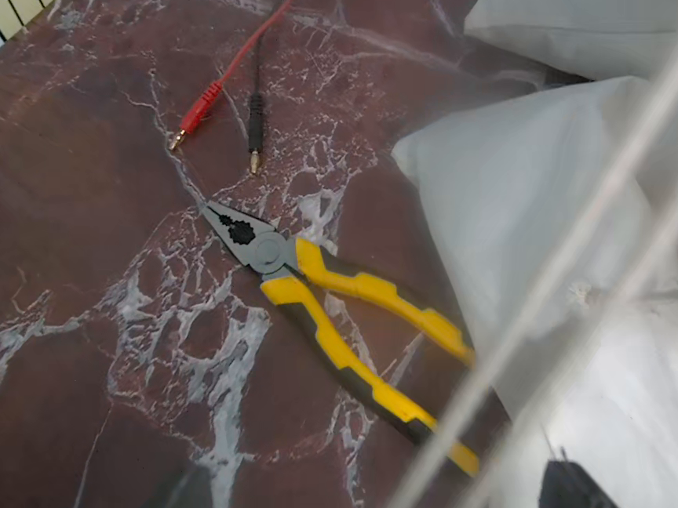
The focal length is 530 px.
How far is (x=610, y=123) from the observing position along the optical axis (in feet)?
0.578

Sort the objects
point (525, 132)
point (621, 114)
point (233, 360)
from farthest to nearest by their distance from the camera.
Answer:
point (233, 360), point (525, 132), point (621, 114)

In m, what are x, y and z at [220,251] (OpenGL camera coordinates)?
(-0.063, 0.003, -0.291)

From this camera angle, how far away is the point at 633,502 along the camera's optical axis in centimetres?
15.9

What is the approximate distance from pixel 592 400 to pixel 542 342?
0.084ft

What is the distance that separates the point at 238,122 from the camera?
0.315m

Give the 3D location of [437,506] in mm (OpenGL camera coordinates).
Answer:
(43, -99, -237)

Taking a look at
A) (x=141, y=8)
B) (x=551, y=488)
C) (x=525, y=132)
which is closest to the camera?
(x=551, y=488)

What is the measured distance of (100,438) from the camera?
27.2cm

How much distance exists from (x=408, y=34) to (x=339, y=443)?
0.222 meters

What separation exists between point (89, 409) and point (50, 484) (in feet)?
0.106

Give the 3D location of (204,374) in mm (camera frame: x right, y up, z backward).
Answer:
(-65, -53, -272)

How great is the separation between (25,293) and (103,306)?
0.047 metres

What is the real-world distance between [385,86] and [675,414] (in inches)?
8.54

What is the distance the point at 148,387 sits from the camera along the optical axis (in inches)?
10.85

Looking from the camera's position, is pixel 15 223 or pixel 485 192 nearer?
pixel 485 192

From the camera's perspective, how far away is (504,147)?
0.210 meters

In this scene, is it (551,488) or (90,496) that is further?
(90,496)

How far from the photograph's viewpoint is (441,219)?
22.9 cm

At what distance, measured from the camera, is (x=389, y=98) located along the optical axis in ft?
0.994

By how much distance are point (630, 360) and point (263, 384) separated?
0.166 meters

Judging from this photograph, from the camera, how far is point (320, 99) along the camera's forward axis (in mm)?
311

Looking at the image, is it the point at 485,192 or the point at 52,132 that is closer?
the point at 485,192
